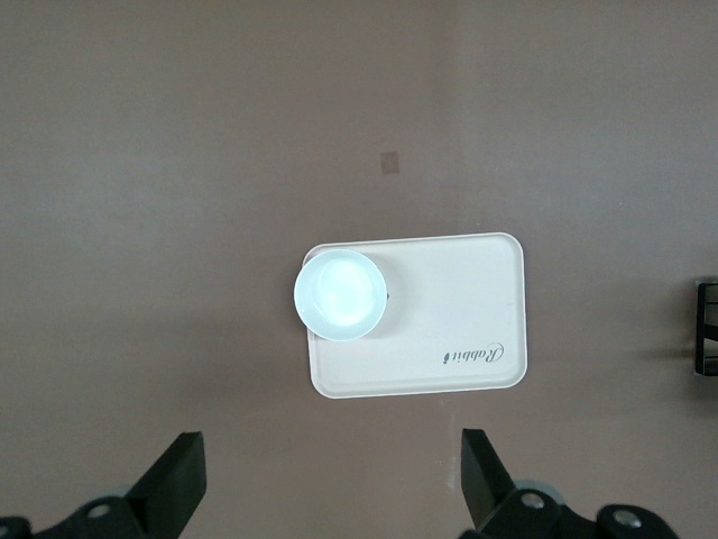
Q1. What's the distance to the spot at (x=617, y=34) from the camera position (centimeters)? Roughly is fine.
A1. 58 cm

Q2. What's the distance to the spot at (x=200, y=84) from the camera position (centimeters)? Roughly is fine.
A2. 59 cm

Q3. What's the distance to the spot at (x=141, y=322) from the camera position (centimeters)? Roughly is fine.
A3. 62 cm

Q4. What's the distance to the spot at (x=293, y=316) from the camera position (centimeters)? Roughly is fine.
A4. 61 cm

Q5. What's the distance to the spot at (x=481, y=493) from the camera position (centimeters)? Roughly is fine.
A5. 12 cm

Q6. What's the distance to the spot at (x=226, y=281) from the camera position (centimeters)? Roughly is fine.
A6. 61 cm

